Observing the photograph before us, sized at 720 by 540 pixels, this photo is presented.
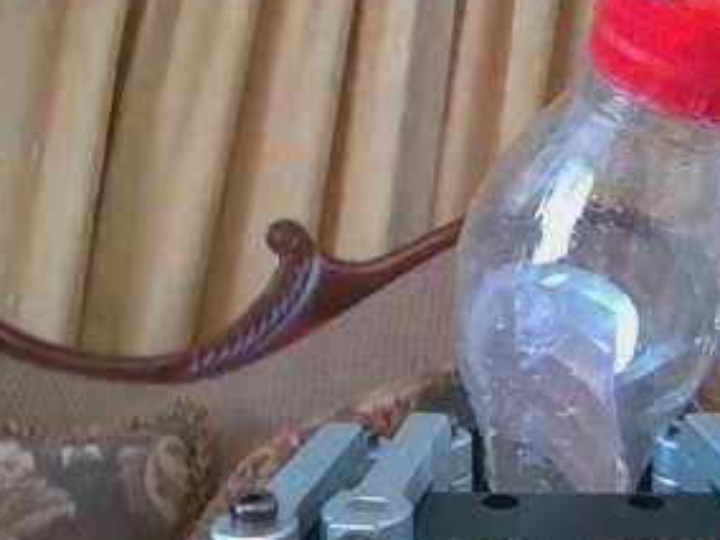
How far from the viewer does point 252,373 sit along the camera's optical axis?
5.542ft

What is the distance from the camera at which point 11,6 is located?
2246 millimetres

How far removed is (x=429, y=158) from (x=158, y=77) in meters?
0.626

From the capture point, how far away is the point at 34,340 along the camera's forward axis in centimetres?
174.8

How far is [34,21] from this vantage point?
2.246 metres

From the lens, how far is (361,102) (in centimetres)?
218.4

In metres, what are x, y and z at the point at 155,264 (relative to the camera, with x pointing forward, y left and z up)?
(2.258, 0.438, 0.016)

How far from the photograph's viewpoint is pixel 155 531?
4.815 ft

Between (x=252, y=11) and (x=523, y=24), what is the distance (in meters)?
0.604

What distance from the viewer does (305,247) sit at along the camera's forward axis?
170.6 cm

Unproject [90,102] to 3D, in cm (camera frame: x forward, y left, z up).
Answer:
(220.4, 57.3, 36.3)

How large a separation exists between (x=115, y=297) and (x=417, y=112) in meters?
0.776

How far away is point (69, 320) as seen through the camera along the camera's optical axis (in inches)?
87.75

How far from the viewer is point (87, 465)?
4.891 feet

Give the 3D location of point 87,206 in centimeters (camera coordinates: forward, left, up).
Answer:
(221.2, 57.3, 14.0)

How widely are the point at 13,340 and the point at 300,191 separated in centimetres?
69.9
